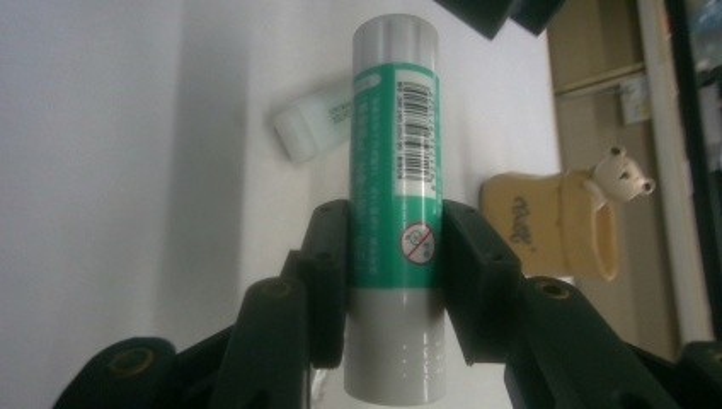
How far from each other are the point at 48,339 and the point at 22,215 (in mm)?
33

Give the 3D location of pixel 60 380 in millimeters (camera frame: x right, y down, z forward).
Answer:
(-79, 46, 97)

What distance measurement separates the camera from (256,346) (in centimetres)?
5.3

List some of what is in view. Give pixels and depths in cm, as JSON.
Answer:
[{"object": "glue stick", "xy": [395, 171], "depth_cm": 7.7}]

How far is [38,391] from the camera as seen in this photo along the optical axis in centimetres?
9.4

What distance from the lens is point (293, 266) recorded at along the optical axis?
0.072 m

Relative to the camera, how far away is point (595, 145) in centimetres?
148.1

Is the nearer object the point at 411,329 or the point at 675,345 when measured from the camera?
the point at 411,329

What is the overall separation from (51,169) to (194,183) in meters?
0.039

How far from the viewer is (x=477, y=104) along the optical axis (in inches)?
11.99

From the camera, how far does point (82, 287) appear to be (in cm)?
10.2

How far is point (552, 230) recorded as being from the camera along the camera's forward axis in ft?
0.799

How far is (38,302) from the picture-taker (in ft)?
0.312

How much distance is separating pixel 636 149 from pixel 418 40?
5.459ft

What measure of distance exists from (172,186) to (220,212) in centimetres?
1.9

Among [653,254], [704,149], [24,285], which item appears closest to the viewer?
[24,285]

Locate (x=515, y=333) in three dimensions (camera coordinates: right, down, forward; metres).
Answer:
(0.026, 0.022, 0.063)

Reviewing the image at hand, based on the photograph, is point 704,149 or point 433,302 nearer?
point 433,302
